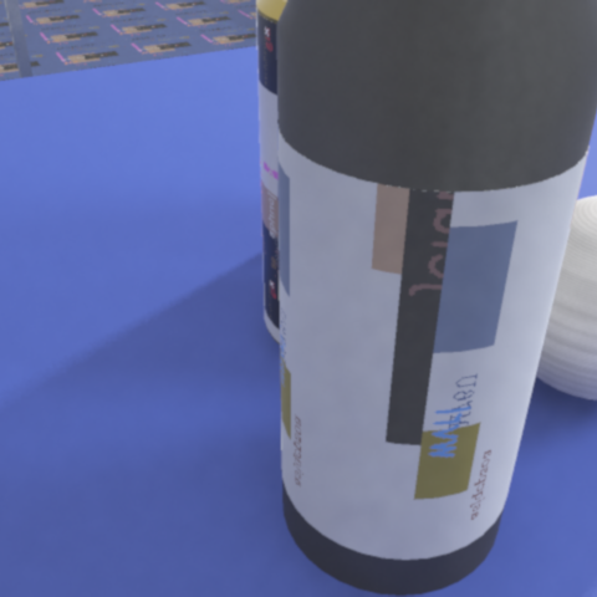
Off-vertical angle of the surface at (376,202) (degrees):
0°
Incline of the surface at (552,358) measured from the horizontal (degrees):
78°
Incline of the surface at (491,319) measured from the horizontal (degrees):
90°
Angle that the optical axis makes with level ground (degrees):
35°
